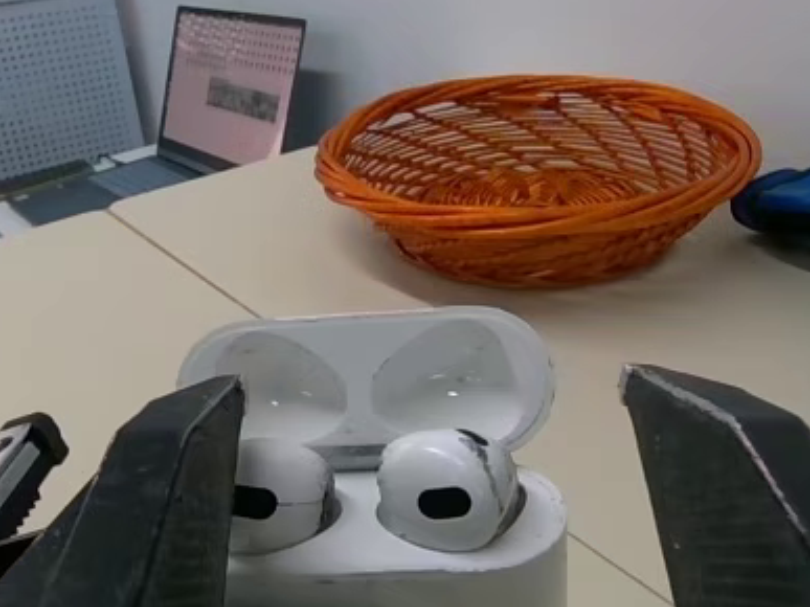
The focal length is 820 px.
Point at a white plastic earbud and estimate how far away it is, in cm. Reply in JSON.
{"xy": [446, 482], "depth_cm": 11.7}
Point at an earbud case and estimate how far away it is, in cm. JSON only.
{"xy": [335, 386], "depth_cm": 13.9}
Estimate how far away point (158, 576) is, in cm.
6.4
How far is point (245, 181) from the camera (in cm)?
75.1
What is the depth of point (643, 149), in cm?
64.2
